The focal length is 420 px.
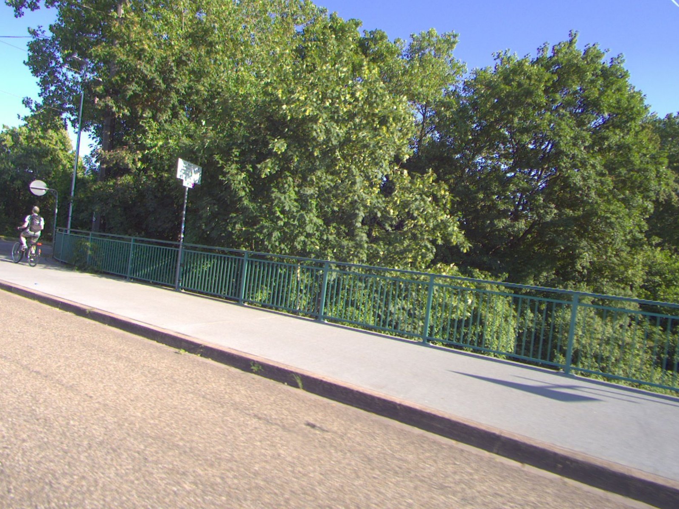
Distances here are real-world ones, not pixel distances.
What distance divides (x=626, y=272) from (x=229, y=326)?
20.7 metres

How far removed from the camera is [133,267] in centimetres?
1538

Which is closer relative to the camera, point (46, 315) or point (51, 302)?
point (46, 315)

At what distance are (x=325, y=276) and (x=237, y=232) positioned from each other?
3113 mm

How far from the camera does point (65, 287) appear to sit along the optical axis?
9865 millimetres

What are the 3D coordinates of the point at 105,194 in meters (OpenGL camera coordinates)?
(-8.63, 2.13, -15.31)

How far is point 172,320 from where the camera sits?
753cm

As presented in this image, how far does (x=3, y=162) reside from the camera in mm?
35705

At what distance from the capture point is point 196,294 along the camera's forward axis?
11.5 m

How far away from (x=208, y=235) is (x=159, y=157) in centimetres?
470

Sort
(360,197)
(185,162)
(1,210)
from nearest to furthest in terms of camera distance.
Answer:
(360,197)
(185,162)
(1,210)

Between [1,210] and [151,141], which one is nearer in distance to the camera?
[151,141]

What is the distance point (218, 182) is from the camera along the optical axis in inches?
501

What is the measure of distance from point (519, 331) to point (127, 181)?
17689mm

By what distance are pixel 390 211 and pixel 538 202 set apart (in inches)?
454

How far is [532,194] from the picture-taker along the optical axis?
80.5ft

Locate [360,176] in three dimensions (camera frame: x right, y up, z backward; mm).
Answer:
(605, 2145, -12086)

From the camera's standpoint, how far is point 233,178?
33.4 feet

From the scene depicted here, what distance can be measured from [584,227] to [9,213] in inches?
2004

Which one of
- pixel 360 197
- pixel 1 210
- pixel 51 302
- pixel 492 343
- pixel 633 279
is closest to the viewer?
pixel 51 302

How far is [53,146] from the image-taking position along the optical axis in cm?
3716

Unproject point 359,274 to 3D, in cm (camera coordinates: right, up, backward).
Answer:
(42, -40, -890)

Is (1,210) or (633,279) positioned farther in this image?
(1,210)
